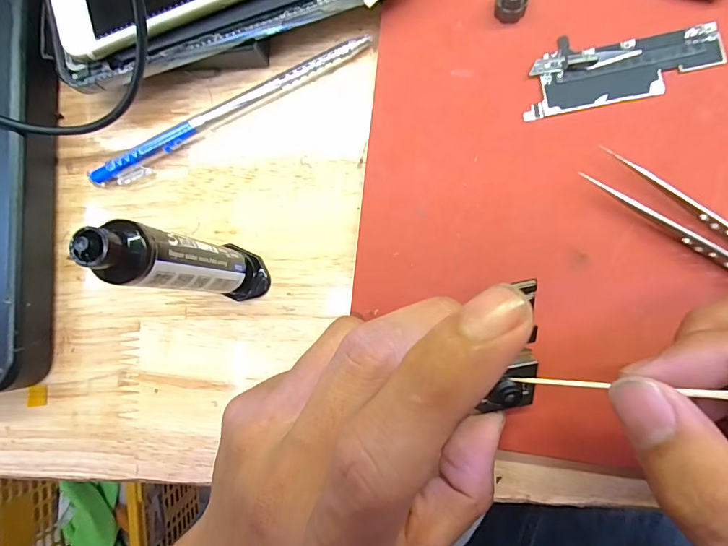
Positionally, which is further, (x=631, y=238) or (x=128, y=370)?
(x=128, y=370)

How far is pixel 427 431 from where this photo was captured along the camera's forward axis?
0.084m

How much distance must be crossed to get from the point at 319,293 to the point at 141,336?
86mm

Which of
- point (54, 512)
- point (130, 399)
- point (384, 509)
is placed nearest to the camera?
point (384, 509)

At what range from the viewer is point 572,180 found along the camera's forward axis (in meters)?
0.172

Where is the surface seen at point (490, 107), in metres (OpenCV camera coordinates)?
(0.052, -0.067, 0.178)

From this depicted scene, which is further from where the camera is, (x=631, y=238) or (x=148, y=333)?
(x=148, y=333)

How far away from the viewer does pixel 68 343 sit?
20.4cm

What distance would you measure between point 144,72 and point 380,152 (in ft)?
0.337

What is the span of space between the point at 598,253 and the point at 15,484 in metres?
0.827

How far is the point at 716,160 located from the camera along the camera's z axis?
0.544 feet

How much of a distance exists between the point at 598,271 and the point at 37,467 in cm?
26.0

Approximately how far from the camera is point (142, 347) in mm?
199

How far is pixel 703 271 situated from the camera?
0.535 feet

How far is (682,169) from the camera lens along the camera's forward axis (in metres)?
0.167

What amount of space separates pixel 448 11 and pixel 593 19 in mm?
57

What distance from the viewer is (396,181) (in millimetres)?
181

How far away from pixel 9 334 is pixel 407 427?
0.618ft

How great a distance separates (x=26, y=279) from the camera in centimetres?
19.1

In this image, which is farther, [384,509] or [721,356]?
[721,356]

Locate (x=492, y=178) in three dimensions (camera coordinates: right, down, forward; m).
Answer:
(0.052, -0.038, 0.176)

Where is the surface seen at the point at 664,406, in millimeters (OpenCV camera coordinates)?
(80, 36, 116)

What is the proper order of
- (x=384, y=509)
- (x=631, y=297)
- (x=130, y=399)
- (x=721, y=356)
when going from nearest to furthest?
1. (x=384, y=509)
2. (x=721, y=356)
3. (x=631, y=297)
4. (x=130, y=399)
